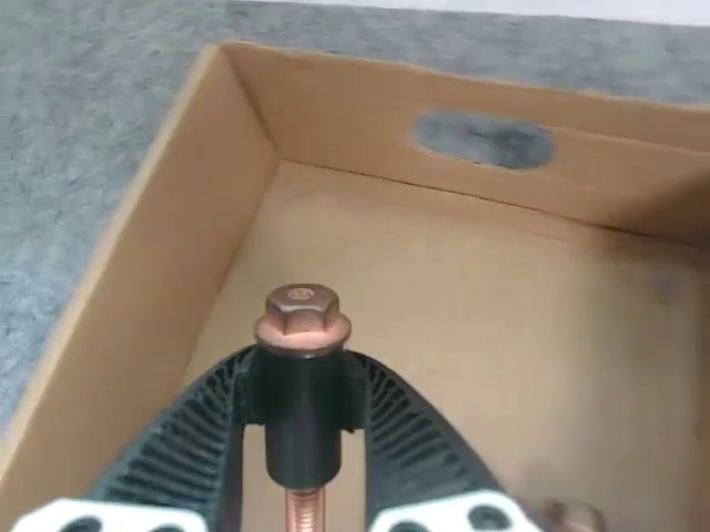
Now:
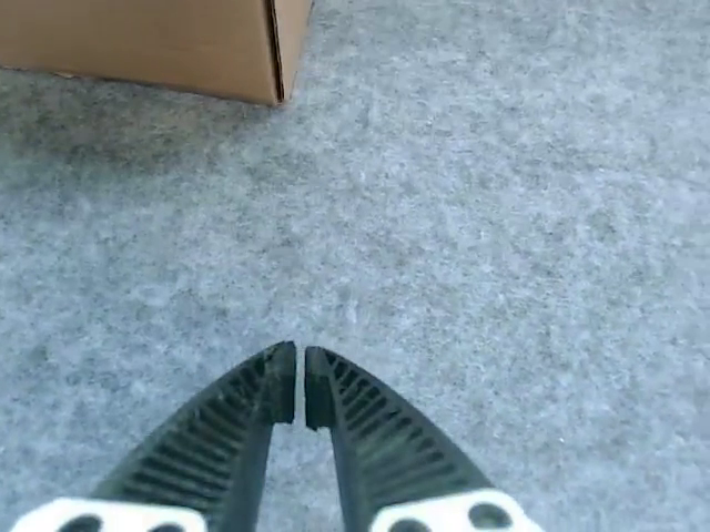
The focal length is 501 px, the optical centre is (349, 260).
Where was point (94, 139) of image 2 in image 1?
out of view
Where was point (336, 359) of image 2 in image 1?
on the gripper
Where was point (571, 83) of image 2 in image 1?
out of view
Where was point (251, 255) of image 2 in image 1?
out of view
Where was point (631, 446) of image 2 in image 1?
out of view
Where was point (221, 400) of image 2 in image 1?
on the gripper
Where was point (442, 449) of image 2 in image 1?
on the gripper
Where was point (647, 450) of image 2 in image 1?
out of view
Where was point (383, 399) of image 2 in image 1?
on the gripper
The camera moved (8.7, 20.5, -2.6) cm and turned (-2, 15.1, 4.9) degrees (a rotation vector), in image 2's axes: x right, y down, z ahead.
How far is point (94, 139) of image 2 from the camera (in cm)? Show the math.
In image 1: out of view, so can't triangulate
Depth by eye ≈ 18.1 cm
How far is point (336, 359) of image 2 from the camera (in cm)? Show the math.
In image 1: it moves with the camera, so can't triangulate
Depth by eye ≈ 12.3 cm
